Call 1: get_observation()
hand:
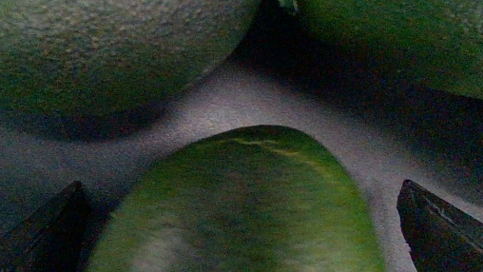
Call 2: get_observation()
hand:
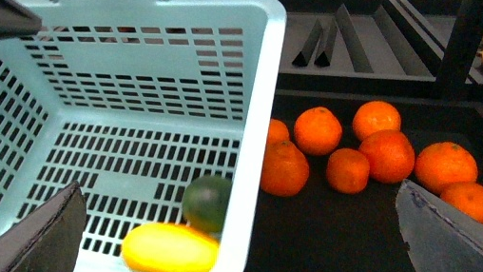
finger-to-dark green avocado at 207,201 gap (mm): 323
